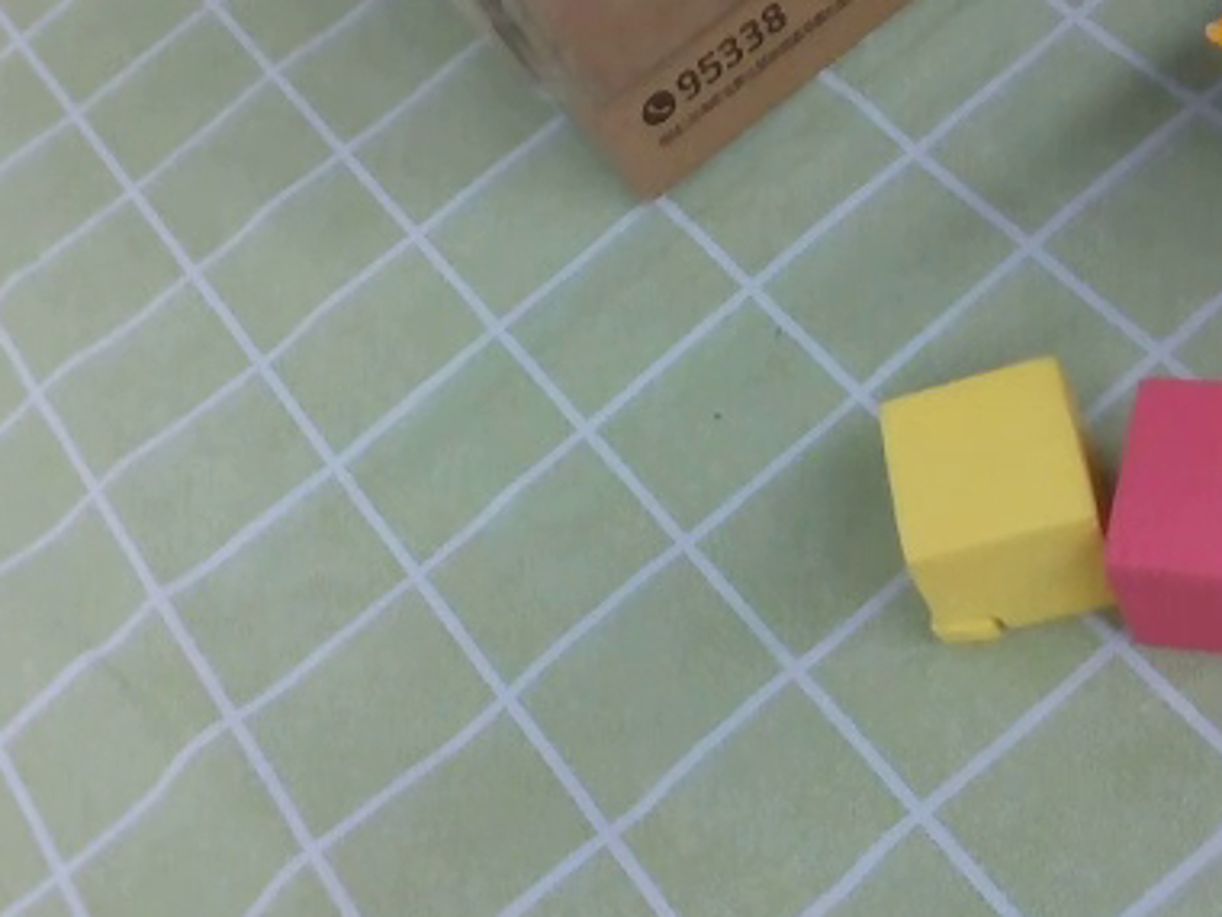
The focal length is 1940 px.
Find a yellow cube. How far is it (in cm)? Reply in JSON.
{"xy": [998, 513], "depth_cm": 34.6}
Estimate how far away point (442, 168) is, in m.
0.48
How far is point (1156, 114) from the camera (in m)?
0.42
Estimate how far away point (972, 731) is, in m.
0.36
